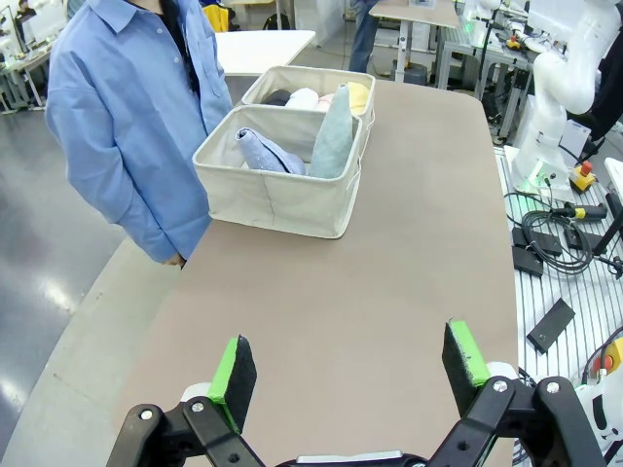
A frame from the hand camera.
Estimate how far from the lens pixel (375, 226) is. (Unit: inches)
26.3
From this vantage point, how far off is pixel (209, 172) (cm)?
59.8
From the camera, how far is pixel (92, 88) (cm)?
53.7
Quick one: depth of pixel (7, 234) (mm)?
1939
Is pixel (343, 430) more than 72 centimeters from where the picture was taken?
no
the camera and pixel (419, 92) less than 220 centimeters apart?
yes
